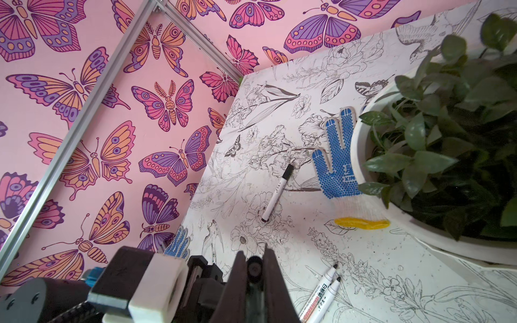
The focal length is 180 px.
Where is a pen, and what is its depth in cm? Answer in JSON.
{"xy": [289, 168], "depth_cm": 41.6}
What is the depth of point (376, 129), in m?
0.19
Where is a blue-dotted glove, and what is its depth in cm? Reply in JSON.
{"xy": [338, 183], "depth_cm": 32.9}
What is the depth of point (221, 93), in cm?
79.8
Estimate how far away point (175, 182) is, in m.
0.73
